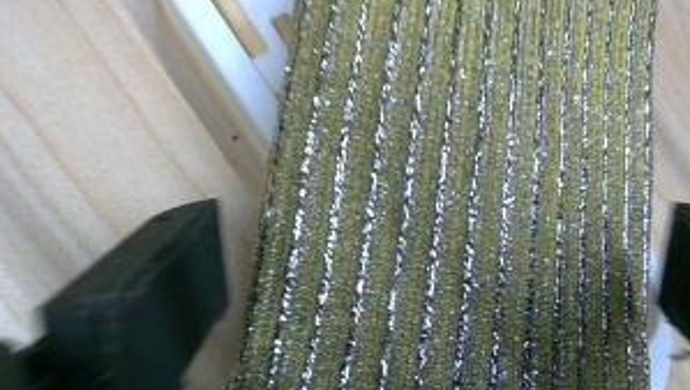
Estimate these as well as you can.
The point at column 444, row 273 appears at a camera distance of 8.9 centimetres.
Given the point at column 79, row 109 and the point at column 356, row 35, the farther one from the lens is the point at column 79, row 109.
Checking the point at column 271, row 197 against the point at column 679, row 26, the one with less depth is the point at column 271, row 197.
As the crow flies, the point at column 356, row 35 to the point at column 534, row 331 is 6.4 centimetres.
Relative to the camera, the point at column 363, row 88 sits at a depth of 9.2 centimetres.
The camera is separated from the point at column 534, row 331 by 9.0 centimetres.
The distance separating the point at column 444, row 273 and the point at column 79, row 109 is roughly 8.7 centimetres.
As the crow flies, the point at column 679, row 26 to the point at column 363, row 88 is 15.9 centimetres.
